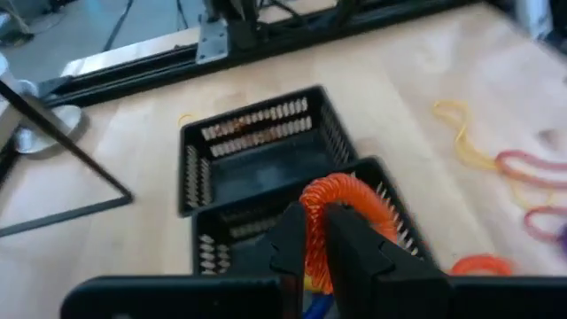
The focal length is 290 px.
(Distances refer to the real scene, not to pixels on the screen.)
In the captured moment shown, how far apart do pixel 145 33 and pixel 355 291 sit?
317.2 centimetres

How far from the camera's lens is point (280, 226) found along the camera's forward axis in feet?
0.276

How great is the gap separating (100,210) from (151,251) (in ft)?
0.319

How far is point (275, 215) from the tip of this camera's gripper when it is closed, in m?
0.151

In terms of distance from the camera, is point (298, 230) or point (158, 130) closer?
point (298, 230)

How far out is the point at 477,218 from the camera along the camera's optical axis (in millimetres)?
235

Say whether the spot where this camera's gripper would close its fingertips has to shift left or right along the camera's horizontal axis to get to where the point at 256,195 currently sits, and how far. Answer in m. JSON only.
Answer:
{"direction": "left", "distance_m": 0.034}

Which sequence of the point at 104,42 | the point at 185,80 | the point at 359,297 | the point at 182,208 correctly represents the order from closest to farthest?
the point at 359,297
the point at 182,208
the point at 185,80
the point at 104,42

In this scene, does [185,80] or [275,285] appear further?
[185,80]

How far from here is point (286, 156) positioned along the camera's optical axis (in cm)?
31.6

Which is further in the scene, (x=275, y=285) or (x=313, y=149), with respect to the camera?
(x=313, y=149)

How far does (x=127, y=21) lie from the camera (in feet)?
9.625

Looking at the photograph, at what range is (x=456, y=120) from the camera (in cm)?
30.0

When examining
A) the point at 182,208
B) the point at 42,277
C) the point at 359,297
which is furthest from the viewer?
the point at 42,277

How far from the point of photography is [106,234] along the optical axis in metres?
0.304

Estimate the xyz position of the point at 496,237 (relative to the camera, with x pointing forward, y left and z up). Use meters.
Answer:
(0.223, -0.165, -0.059)

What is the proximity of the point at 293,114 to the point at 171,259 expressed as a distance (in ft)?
0.623

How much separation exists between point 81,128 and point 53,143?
0.040 meters

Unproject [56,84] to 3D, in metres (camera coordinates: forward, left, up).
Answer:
(0.493, 0.399, 0.135)

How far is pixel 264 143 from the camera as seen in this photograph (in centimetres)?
33.0

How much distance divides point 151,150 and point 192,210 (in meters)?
0.173

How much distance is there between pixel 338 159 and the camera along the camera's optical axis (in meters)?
0.284

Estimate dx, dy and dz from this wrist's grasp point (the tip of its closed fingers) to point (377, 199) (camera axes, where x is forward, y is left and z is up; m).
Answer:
(0.012, -0.029, 0.003)

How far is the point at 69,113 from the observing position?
43.6cm

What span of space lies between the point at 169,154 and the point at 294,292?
0.341 m

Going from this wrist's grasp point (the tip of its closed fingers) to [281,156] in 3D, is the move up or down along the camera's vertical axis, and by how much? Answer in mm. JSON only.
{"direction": "up", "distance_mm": 26}

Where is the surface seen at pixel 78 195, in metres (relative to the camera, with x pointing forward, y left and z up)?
(0.350, 0.255, -0.040)
